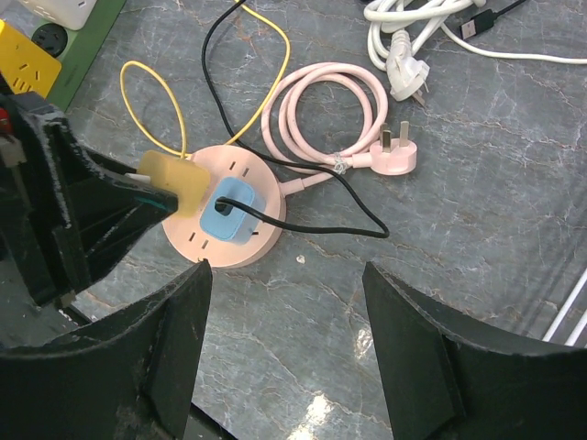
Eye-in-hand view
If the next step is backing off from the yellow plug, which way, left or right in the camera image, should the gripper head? right
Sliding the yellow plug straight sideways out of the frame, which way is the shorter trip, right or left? left
